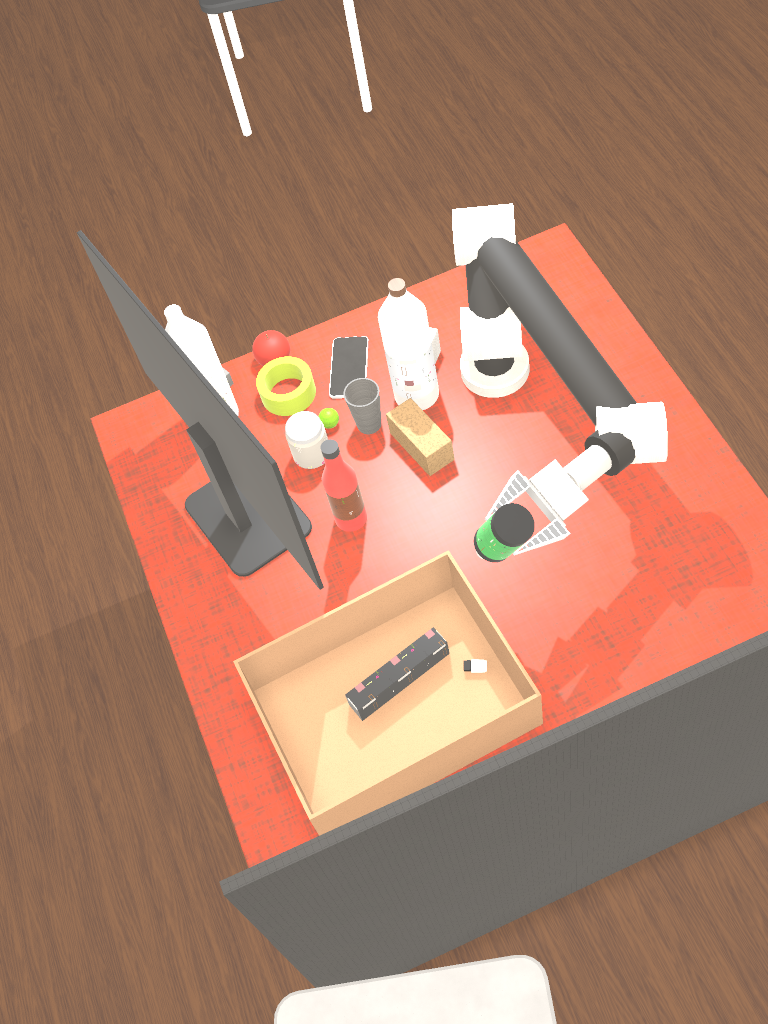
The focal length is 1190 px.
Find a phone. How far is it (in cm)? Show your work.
Location: (347, 363)
Endpoints: (331, 366), (366, 368)
Size in pixels = sqrt((366 - 331)**2 + (368 - 366)**2) = 35 px
Physical size ~ 7.1 cm
Distance from the camera = focal length * physical size / size in pixels = 1190 * 7.1 / 35 = 241.4 cm
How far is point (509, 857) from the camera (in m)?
2.00
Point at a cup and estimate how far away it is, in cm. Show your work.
Location: (364, 404)
Endpoints: (360, 378), (364, 433)
Size in pixels = sqrt((364 - 360)**2 + (433 - 378)**2) = 55 px
Physical size ~ 10.6 cm
Distance from the camera = focal length * physical size / size in pixels = 1190 * 10.6 / 55 = 229.3 cm
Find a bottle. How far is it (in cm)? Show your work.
Location: (342, 489)
Endpoints: (325, 490), (356, 480)
Size in pixels = sqrt((356 - 325)**2 + (490 - 480)**2) = 33 px
Physical size ~ 5.7 cm
Distance from the camera = focal length * physical size / size in pixels = 1190 * 5.7 / 33 = 205.5 cm
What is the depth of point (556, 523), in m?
1.91
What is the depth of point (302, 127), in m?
3.68
